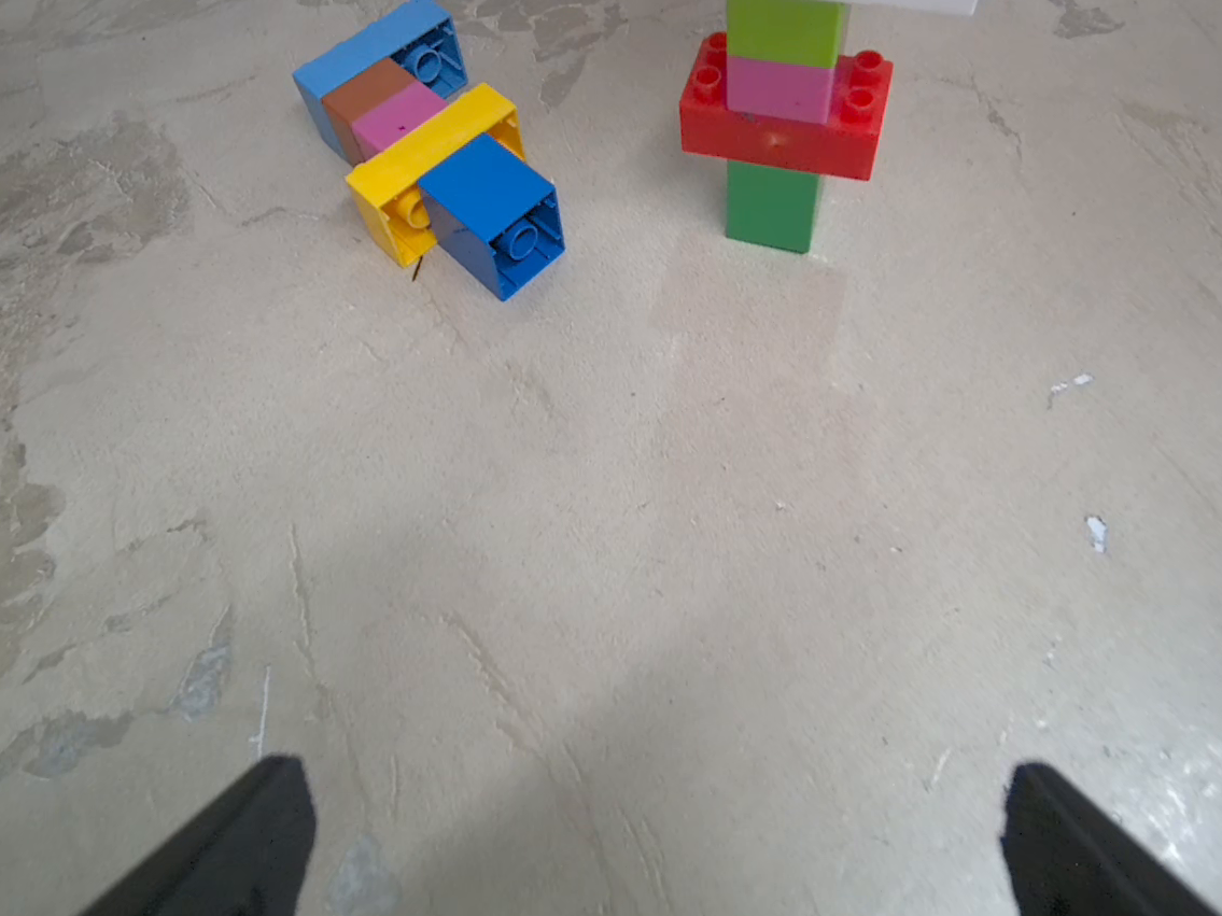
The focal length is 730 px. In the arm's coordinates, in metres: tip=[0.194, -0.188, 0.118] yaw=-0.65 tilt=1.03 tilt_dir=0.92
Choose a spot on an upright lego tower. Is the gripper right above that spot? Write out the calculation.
Upright lego tower: pixel (773, 121)
Going straight down, the gripper lands at: (671, 830)
Gap right in the image ≈ 0.034 m
Gap up in the image ≈ 0.175 m
Image right, in the arm's axes = (cos(yaw), sin(yaw)) = (cos(-0.65), sin(-0.65)) = (0.796, -0.605)
Image up, in the arm's axes = (-sin(yaw), cos(yaw)) = (0.605, 0.796)
Move = gap right × image right + gap up × image up = 0.034 × (0.796, -0.605) + 0.175 × (0.605, 0.796) = (0.133, 0.119) m
Goal = tip + move = (0.194, -0.188) + (0.133, 0.119) = (0.327, -0.069) m
Distance to move = √(0.133² + 0.119²) = 0.178 m
Lined up (within 0.02 m)? 0.178 ≥ 0.02, so no
